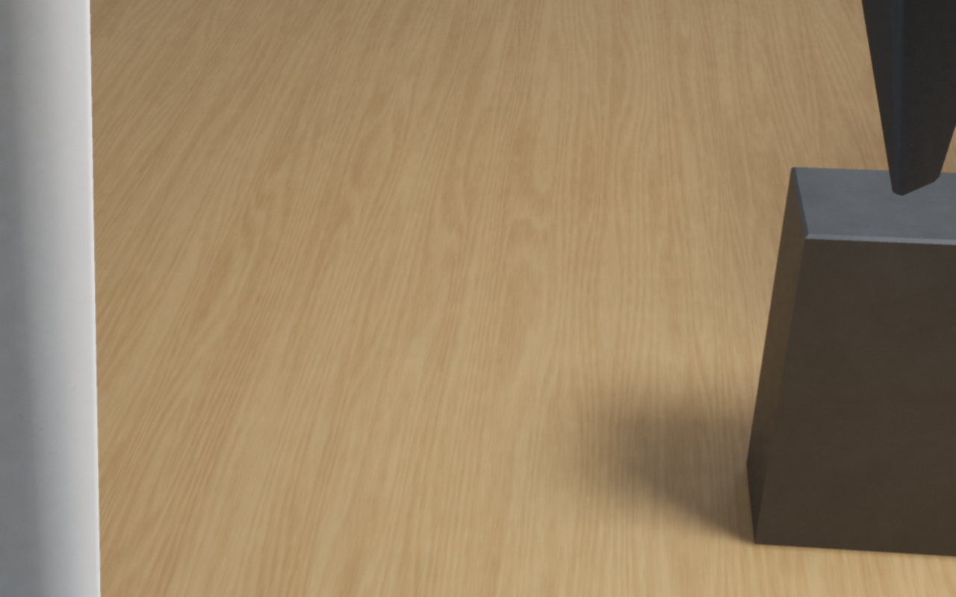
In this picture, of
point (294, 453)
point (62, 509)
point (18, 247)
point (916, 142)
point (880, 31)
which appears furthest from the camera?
point (294, 453)

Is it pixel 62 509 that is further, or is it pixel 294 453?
pixel 294 453

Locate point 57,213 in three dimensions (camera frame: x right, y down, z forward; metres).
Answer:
(-0.080, -0.016, 0.242)

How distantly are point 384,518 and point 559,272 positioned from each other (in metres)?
0.679

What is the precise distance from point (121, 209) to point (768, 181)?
1304 millimetres

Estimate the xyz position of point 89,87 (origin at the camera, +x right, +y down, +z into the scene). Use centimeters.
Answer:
(-7.5, -4.1, 24.6)

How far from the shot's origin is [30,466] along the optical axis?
0.269 meters

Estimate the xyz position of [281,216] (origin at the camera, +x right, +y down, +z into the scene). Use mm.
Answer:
(-387, -163, 2514)

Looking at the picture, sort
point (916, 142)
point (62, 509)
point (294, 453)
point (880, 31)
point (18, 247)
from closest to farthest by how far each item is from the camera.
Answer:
1. point (18, 247)
2. point (62, 509)
3. point (880, 31)
4. point (916, 142)
5. point (294, 453)

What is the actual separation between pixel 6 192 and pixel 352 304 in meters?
2.048

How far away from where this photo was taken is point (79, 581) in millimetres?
302

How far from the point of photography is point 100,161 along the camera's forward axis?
2.698 metres

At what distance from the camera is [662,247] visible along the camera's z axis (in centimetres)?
240.7

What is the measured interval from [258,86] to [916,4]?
275.1cm

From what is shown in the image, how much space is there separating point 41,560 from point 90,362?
49 mm

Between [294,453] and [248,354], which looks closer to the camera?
[294,453]

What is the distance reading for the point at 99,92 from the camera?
295.8cm

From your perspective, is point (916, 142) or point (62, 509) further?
point (916, 142)

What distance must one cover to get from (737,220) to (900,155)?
2.165m

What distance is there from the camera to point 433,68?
3035mm

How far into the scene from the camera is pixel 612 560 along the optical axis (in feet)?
5.838

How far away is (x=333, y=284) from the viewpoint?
91.48 inches

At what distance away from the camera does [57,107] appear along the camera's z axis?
231 millimetres
